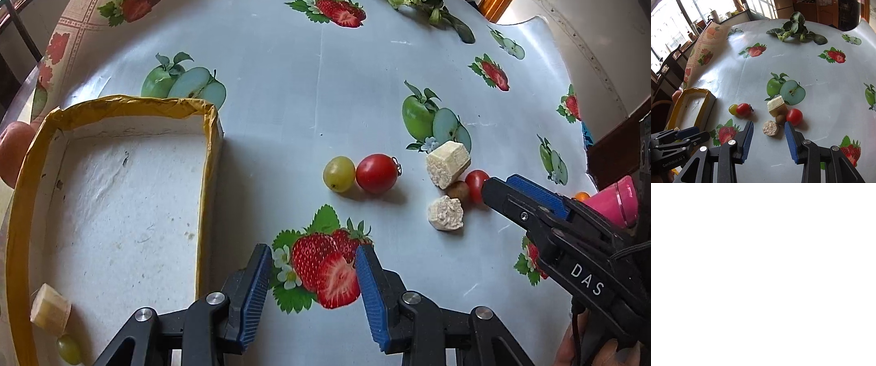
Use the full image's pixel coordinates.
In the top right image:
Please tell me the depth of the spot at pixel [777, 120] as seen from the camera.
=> ~6.9 inches
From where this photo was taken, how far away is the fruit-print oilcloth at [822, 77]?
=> ~8.2 inches
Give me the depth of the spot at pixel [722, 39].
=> ~16.1 inches
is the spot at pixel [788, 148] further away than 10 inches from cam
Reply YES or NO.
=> NO
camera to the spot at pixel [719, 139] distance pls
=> ~8.0 inches
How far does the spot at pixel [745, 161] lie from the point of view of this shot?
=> ~6.2 inches
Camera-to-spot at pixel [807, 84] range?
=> ~8.4 inches
